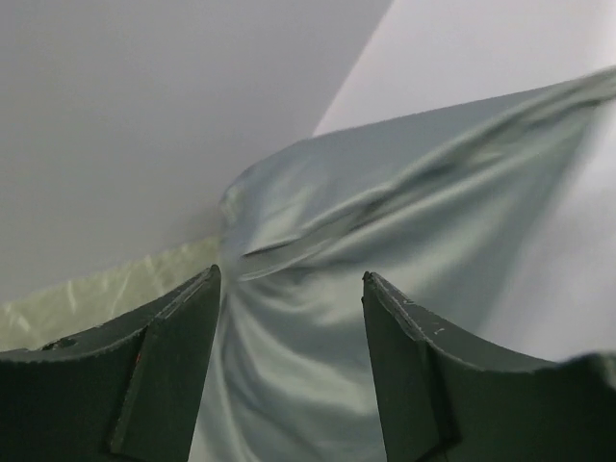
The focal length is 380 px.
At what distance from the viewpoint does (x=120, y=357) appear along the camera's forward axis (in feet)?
0.235

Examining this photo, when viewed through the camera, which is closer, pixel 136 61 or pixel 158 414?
pixel 158 414

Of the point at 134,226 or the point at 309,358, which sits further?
the point at 134,226

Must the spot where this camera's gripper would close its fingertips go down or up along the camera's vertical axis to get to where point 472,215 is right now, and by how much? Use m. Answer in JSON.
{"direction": "up", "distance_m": 0.037}

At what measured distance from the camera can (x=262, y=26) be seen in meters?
0.554

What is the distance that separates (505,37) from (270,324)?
632mm

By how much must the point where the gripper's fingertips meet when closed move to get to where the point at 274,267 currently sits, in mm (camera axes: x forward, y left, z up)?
(302, 32, -23)

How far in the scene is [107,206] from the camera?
0.588 metres

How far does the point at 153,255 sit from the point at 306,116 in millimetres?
448

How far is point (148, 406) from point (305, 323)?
0.371 m

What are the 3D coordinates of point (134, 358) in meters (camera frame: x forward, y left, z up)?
(0.077, 0.035, -0.026)

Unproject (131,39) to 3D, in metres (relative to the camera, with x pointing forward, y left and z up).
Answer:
(0.425, 0.200, 0.221)

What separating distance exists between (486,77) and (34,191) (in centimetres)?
74.3

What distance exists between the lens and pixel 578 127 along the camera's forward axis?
1.221ft

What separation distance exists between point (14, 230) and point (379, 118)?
669 millimetres

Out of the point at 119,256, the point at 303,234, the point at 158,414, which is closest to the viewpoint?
the point at 158,414

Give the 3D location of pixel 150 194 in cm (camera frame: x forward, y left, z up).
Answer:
(64.5, 26.8, 6.6)

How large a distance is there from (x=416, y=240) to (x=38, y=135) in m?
0.443

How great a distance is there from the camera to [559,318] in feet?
2.046

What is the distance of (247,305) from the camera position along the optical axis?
1.584ft

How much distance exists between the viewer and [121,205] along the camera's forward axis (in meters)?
0.611

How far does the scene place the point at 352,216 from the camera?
0.408 metres

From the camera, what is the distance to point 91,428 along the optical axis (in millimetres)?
65

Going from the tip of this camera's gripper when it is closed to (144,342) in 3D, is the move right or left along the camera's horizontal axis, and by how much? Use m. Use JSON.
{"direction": "left", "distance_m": 0.030}

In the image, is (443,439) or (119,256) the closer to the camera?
(443,439)

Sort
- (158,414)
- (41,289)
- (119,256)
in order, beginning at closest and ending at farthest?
(158,414)
(41,289)
(119,256)

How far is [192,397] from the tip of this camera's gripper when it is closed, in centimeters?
5.6
